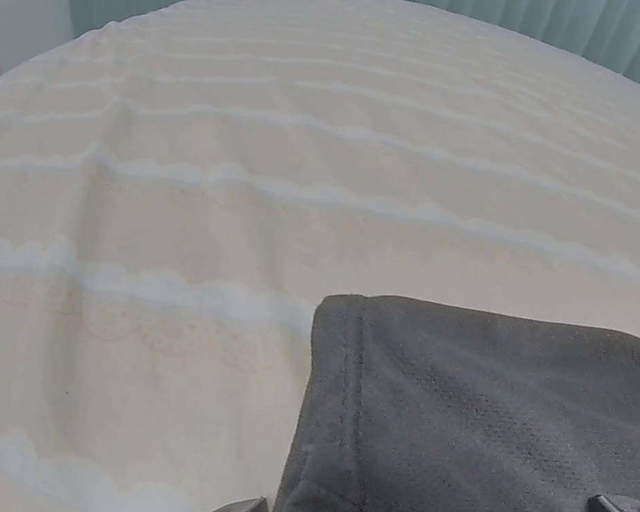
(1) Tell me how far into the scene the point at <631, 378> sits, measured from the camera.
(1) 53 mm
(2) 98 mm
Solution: (2)
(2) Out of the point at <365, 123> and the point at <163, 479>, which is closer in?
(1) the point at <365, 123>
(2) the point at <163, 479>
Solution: (2)
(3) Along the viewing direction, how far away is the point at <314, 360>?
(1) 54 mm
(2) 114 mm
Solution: (2)
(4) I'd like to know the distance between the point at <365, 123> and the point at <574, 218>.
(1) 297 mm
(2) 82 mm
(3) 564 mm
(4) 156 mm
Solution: (4)
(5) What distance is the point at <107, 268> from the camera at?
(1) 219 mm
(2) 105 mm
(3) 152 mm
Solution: (3)
